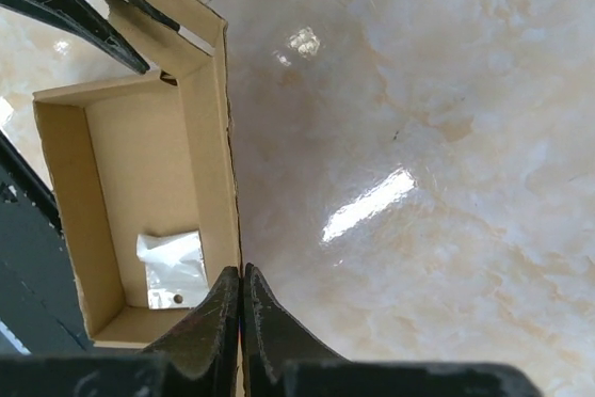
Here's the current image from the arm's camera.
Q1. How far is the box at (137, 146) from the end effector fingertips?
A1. Roughly 0.197 m.

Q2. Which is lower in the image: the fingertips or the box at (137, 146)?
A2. The fingertips.

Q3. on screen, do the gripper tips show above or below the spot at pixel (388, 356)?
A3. Above.

